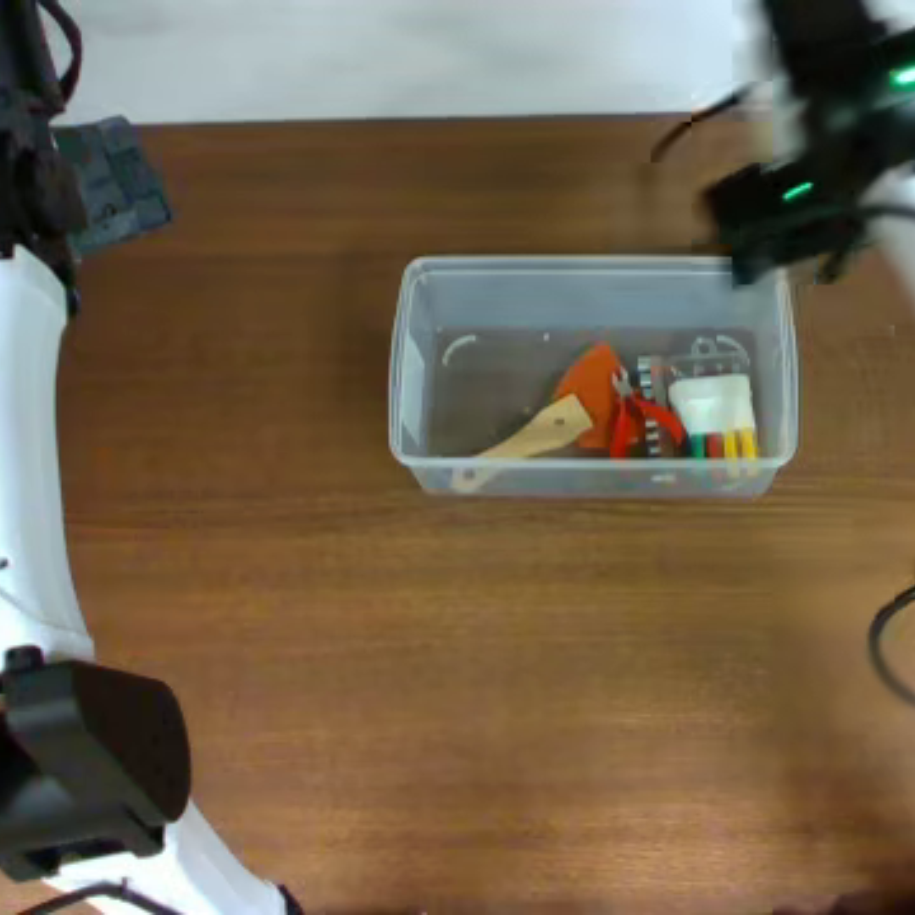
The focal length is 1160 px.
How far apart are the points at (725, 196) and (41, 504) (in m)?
0.432
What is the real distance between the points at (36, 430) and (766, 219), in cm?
42.0
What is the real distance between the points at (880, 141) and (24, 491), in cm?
40.0
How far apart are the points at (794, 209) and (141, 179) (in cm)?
39.2
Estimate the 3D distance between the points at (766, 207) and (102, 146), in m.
0.388
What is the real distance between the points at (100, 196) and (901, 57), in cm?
45.0
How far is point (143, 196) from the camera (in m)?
0.696
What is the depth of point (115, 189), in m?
0.671
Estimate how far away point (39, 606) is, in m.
0.443
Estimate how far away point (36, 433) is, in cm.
48.0
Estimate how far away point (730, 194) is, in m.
0.722
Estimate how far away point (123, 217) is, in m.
0.675
